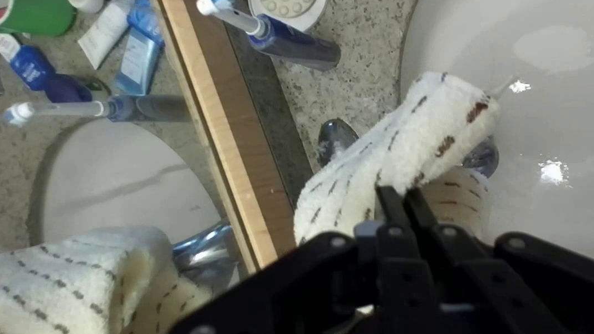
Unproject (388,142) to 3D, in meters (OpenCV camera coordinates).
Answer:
(0.038, -0.010, 0.166)

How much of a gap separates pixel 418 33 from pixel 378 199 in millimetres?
320

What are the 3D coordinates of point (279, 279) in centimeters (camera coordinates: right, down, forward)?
(-0.4, 2.8, 10.3)

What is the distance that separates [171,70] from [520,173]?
16.20 inches

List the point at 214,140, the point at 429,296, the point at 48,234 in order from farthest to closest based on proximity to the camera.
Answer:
the point at 48,234, the point at 214,140, the point at 429,296

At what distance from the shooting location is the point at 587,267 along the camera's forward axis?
0.341ft

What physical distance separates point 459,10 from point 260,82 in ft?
0.714

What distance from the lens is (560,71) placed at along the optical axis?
380 millimetres

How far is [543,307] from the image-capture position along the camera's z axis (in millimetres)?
84

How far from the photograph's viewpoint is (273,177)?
1.218ft

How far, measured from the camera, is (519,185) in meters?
0.400

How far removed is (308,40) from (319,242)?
0.878ft

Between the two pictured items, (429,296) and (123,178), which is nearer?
(429,296)

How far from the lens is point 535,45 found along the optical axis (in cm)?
39.0

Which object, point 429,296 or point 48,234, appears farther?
point 48,234

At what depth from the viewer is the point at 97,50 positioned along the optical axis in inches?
20.94

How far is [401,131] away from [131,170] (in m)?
0.503

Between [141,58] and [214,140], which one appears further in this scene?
[141,58]

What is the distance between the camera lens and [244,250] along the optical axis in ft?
1.084

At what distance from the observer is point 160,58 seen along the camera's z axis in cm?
51.0

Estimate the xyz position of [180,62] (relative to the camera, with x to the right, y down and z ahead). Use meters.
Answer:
(-0.092, -0.083, 0.332)

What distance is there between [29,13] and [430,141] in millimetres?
526

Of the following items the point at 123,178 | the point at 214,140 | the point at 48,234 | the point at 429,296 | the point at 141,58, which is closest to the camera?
the point at 429,296
